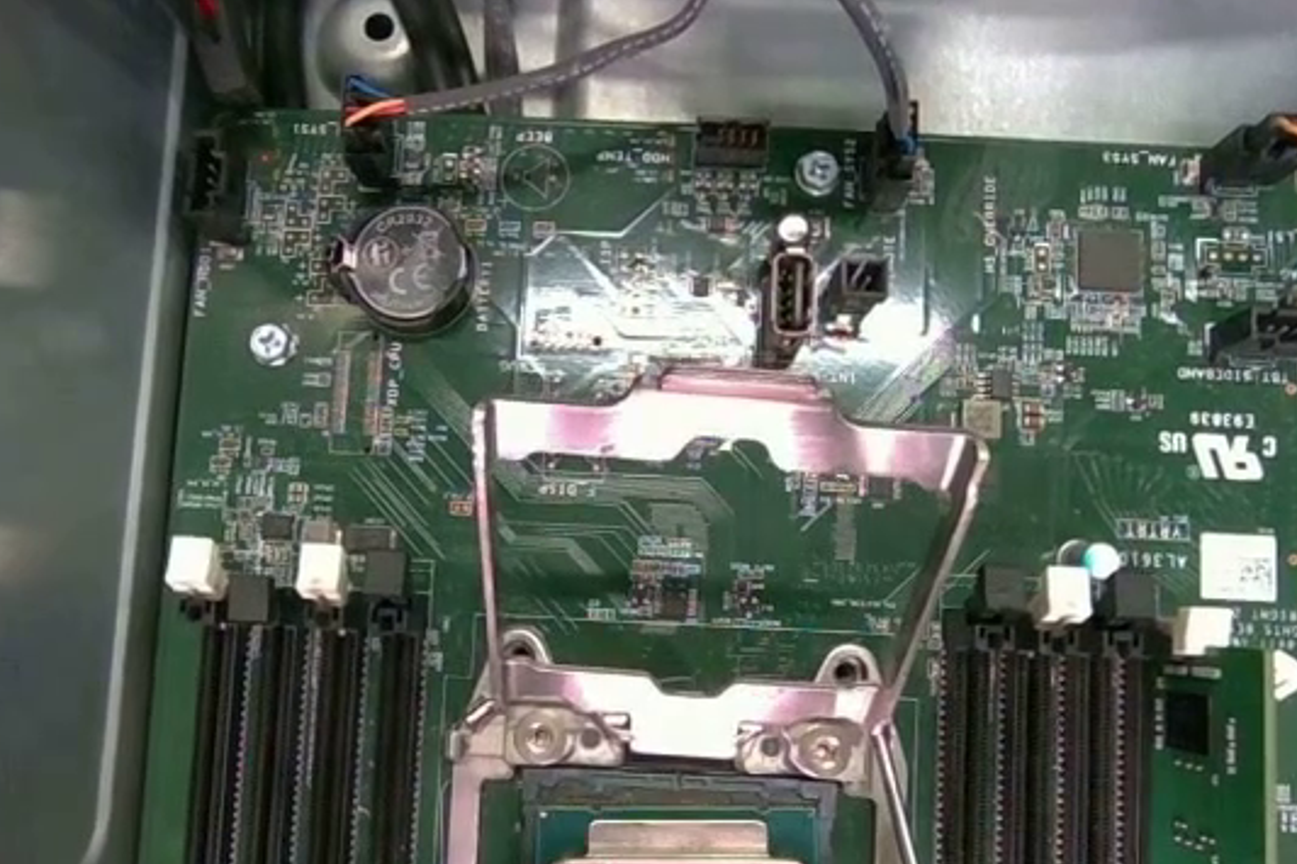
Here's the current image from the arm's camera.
> How broad is the chip located at (x=1113, y=254)? Measure in centimeters.
1.1 centimeters
> What is the distance between the glossy green circuit board located at (x=1064, y=276) and the chip located at (x=1113, y=254), measured point to point? Measure in centimeters.
1.0 centimeters
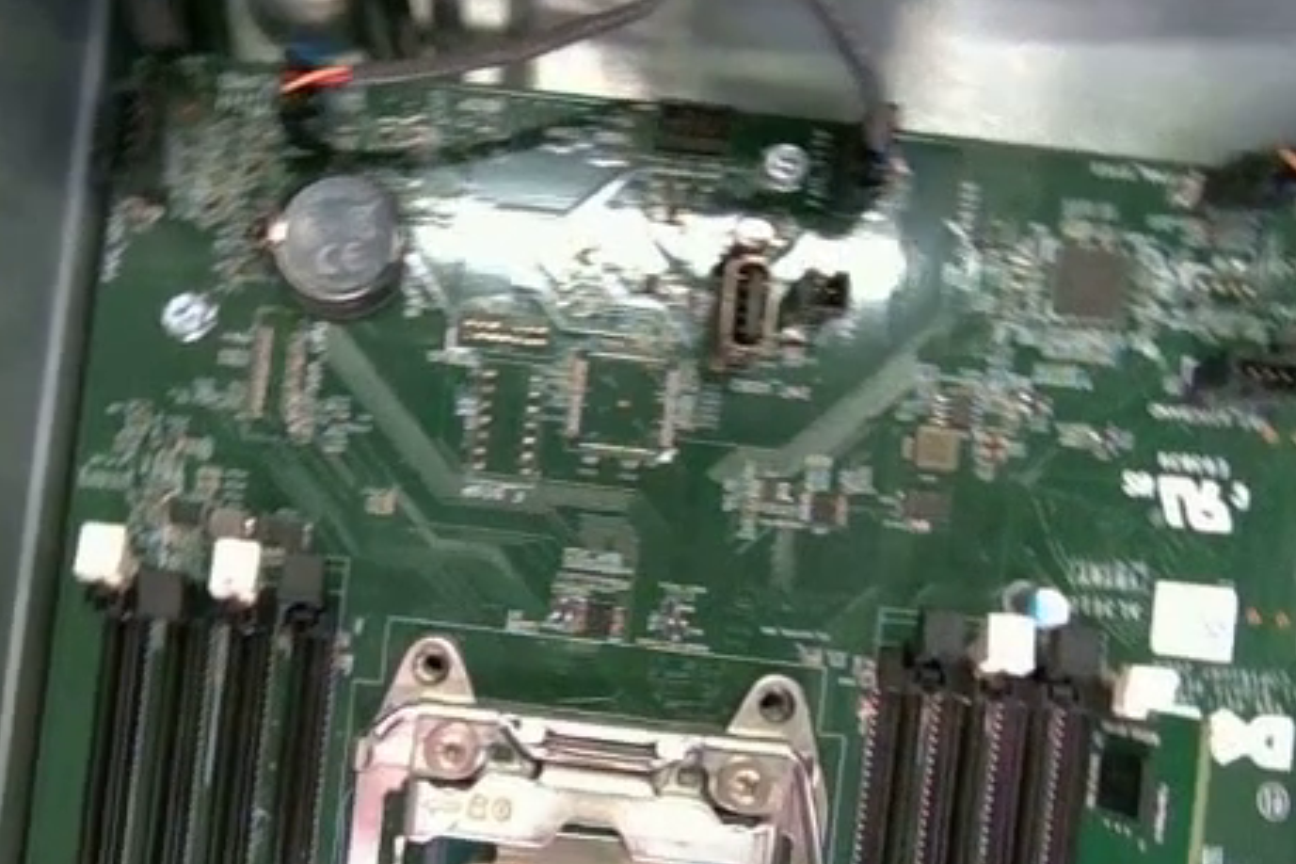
> What is the distance between the chip located at (x=1091, y=292) and the glossy green circuit board located at (x=1091, y=385), measured point to point? Measure in centimeters.
1.5 centimeters
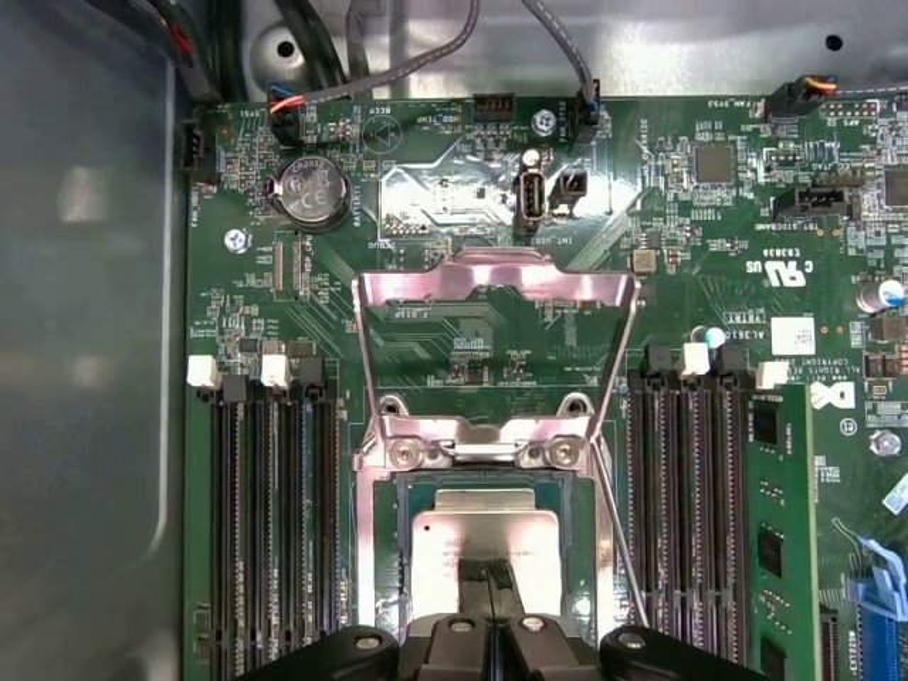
> What is the distance between the chip located at (x=714, y=162) and the glossy green circuit board located at (x=685, y=173), measured point to point? Measure in centimeters.
0.9 centimeters
